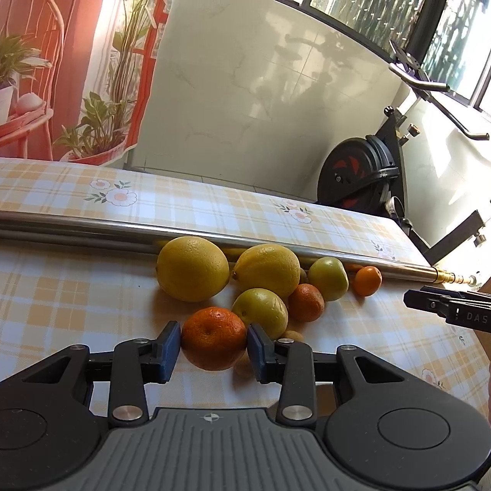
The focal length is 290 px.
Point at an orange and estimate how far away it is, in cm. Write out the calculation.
Position in the image: (214, 336)
Opposite edges: (213, 306), (213, 370)
Size in the image = 370 − 306 = 64 px
Real size ≈ 3.0 cm
Distance = focal length × real size / size in the image = 290 × 3.0 / 64 = 13.6 cm
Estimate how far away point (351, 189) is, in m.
1.146
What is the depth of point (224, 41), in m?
0.966
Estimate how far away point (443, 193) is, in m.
0.943
